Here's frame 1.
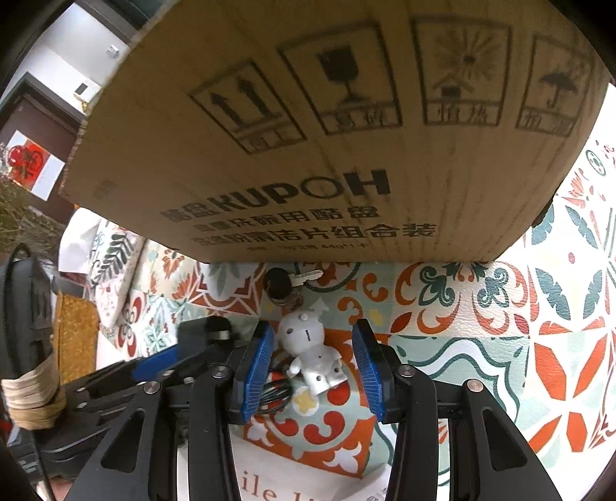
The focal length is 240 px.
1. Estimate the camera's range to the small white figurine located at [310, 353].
0.121 metres
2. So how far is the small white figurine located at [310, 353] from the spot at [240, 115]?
0.113 metres
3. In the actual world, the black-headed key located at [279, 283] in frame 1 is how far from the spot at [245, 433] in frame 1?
0.117 metres
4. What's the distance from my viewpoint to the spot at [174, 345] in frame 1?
0.158 metres
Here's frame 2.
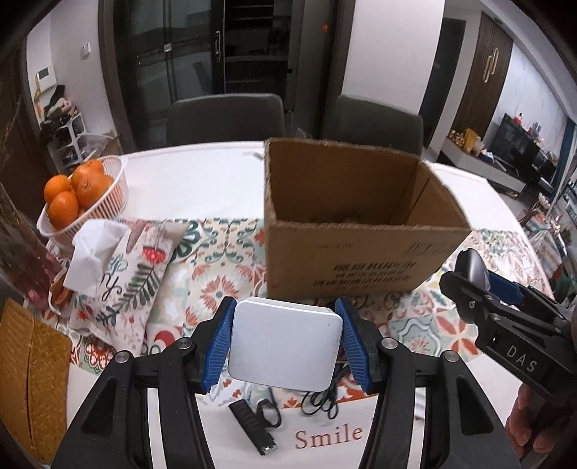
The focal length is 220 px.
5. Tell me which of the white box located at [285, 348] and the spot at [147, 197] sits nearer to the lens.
the white box located at [285, 348]
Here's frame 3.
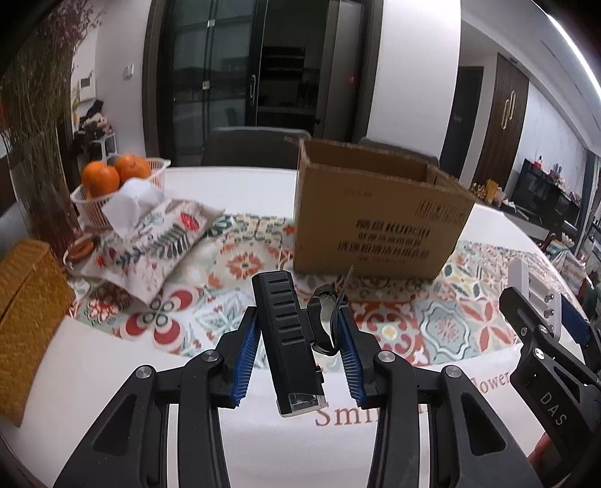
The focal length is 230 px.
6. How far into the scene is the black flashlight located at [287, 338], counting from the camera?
0.094 metres
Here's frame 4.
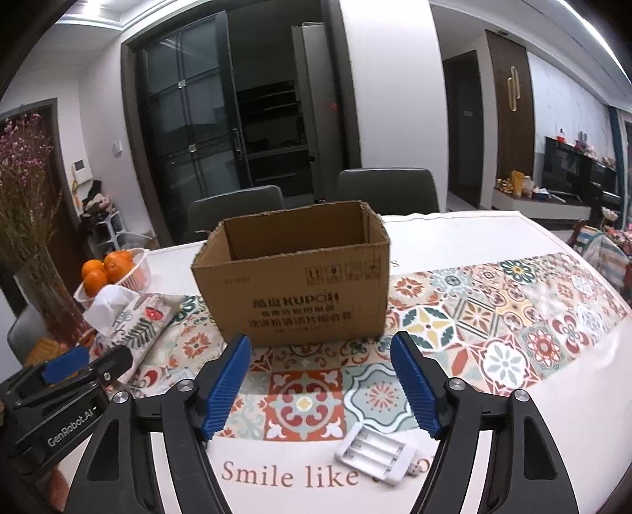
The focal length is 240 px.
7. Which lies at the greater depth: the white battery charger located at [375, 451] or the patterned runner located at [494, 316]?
the patterned runner
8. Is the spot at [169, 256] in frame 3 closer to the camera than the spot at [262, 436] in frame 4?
no
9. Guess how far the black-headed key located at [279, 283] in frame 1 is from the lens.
0.159 metres
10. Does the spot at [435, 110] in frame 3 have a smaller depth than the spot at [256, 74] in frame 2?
yes
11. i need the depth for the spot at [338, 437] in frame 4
0.214 metres
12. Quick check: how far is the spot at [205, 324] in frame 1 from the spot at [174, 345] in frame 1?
0.045 metres
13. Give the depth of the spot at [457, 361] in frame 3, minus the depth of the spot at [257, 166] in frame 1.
0.147 metres
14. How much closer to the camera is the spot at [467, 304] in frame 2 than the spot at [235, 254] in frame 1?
0.057 metres
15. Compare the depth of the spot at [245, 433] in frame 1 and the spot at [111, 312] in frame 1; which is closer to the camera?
the spot at [245, 433] in frame 1
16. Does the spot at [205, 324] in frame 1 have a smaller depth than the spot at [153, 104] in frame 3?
yes
